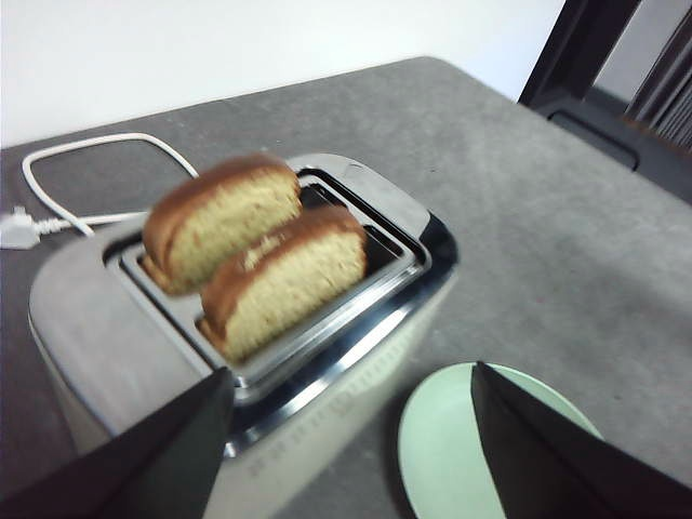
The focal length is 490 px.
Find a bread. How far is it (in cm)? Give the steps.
Position in the image: (287, 282)
Edges: (204, 332), (359, 223)
Apparent span = √((359 - 204)² + (332 - 223)²) = 189 px
Actual span ≈ 10.2 cm
Distance from the camera = focal length · actual span / apparent span = 490 · 10.2 / 189 = 26.4 cm
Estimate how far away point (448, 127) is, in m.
0.878
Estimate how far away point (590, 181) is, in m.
0.856
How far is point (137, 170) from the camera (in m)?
0.599
